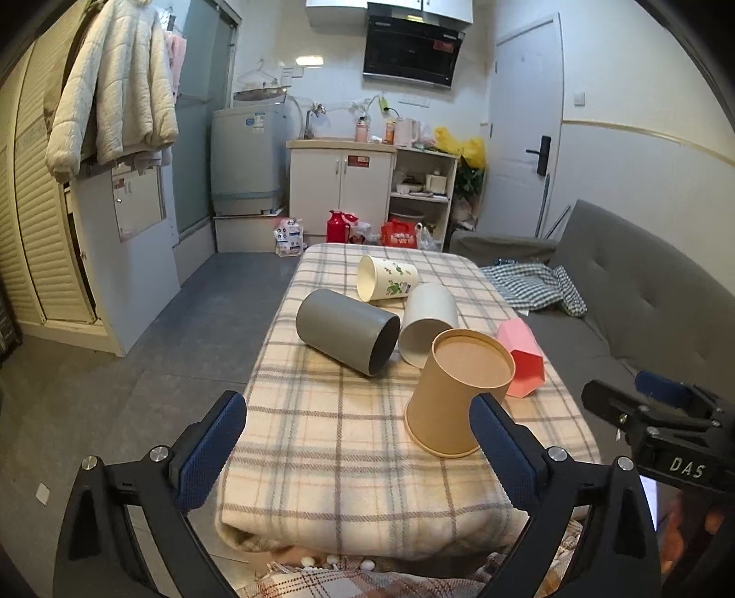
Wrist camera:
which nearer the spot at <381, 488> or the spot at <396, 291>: The spot at <381, 488>
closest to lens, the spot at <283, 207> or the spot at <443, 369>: The spot at <443, 369>
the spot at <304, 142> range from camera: 161.9 centimetres
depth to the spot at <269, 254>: 191.4 centimetres
